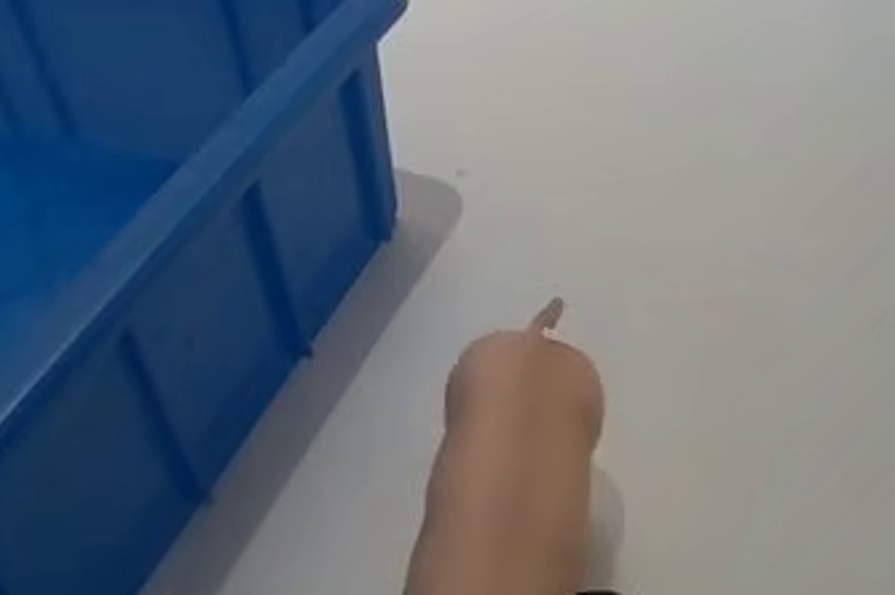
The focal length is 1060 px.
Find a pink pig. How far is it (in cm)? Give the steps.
Pixel: (510, 489)
Endpoints: (412, 562), (576, 590)
Apparent size = sqrt((576 - 412)^2 + (590 - 562)^2) = 166 px
Real size: about 2.8 cm
Distance from the camera = focal length * real size / apparent size = 1060 * 2.8 / 166 = 17.9 cm
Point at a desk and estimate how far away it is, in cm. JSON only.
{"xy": [888, 124], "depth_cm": 31.2}
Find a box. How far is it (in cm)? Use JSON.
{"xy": [258, 247], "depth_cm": 22.8}
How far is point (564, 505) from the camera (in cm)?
18.2
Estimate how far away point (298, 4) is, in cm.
26.6
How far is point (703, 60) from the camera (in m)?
0.343
